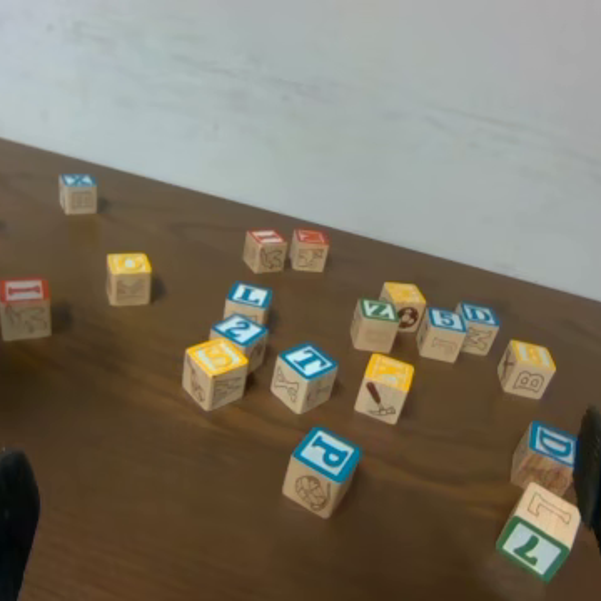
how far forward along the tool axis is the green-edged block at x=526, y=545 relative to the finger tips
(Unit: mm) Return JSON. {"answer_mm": 134}
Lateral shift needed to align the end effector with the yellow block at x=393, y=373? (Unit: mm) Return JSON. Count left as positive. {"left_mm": -60}
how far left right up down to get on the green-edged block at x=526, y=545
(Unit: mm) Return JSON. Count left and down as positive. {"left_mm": -119, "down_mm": 166}
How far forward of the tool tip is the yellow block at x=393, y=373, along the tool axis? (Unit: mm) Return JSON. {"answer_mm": 237}
